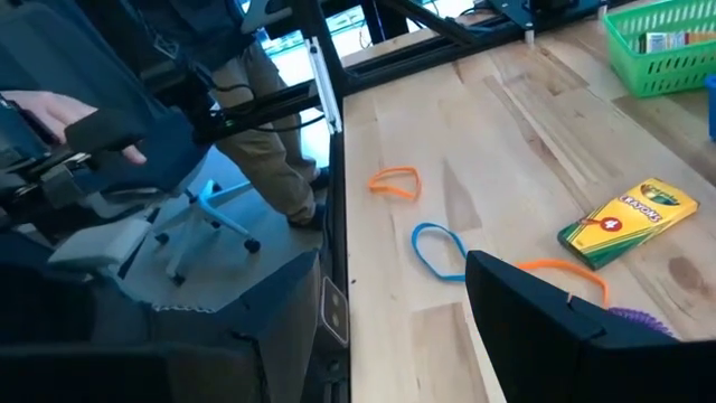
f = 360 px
Q1. how should the end effector move to reach the green basket at (672, 71), relative to itself
Use m.
A1. right: 0.300; up: 0.051; forward: 0.290

Q2. For the yellow crayon box at (622, 224), what's the left/right correction for the gripper in m?
A2. right: 0.190

Q3. How far forward must the end effector still travel before its fingertips draw level with the yellow crayon box at (622, 224) in m?
A3. 0.160

